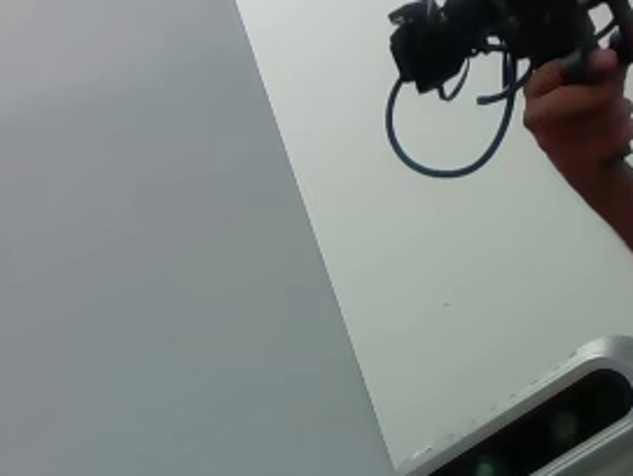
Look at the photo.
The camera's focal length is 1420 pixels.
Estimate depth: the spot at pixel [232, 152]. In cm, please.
82.2 centimeters
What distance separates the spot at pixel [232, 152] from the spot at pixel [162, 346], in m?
0.122 meters
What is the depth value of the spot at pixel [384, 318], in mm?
1996 millimeters
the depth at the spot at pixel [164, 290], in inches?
31.2 inches
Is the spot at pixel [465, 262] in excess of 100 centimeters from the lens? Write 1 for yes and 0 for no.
1
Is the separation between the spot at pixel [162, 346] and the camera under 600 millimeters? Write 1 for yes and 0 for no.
0
